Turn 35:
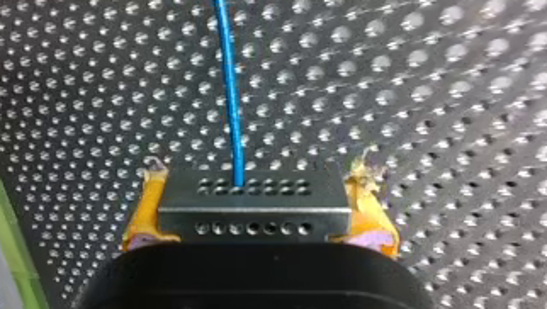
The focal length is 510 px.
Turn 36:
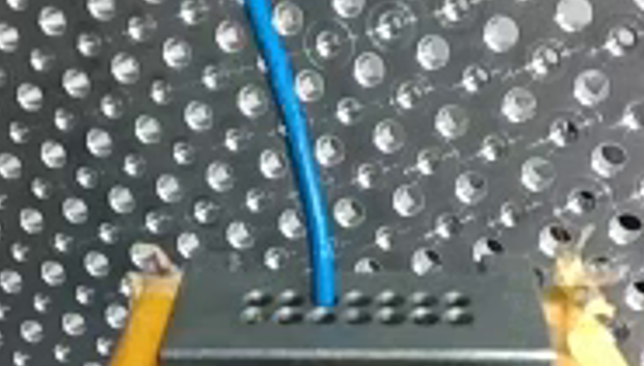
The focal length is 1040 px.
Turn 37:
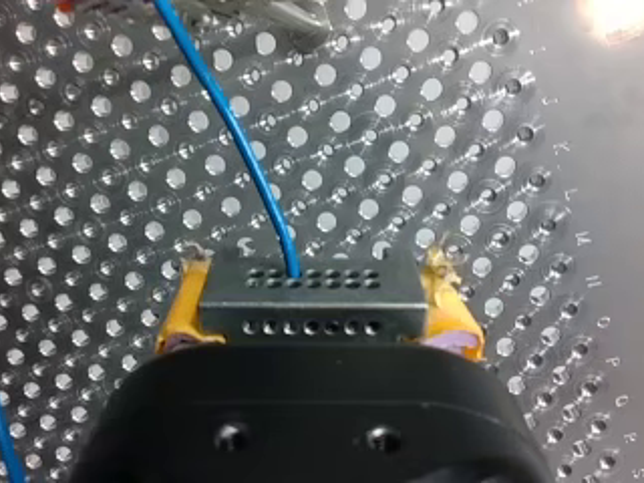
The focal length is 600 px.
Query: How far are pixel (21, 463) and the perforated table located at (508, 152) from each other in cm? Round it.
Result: 31 centimeters.
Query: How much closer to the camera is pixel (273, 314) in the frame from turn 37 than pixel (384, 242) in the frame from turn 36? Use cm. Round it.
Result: 20 centimeters.
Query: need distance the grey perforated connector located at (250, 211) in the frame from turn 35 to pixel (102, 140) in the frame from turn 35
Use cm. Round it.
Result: 33 centimeters.
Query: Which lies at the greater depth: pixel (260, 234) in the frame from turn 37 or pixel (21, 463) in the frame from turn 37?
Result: Pixel (21, 463) in the frame from turn 37.
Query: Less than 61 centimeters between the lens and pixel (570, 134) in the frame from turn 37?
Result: Yes.
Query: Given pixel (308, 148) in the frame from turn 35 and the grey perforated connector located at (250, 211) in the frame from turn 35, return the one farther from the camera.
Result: Pixel (308, 148) in the frame from turn 35.
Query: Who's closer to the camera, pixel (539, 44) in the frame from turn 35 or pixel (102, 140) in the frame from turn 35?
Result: Pixel (539, 44) in the frame from turn 35.
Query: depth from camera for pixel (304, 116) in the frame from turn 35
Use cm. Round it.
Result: 33 centimeters.
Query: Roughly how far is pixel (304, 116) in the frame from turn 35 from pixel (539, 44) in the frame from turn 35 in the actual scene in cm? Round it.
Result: 13 centimeters.
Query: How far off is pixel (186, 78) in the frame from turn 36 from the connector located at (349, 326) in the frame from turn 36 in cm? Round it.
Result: 22 centimeters.
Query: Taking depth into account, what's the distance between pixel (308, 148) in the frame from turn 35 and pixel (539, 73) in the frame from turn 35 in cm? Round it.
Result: 14 centimeters.
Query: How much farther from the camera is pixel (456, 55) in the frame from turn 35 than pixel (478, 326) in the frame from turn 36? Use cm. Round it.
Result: 16 centimeters.
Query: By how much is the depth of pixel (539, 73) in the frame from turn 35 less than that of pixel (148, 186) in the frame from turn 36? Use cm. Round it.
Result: 8 centimeters.
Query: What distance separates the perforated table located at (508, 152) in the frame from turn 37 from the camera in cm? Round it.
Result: 26 centimeters.
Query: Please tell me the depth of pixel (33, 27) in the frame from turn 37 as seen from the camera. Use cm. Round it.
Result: 27 centimeters.
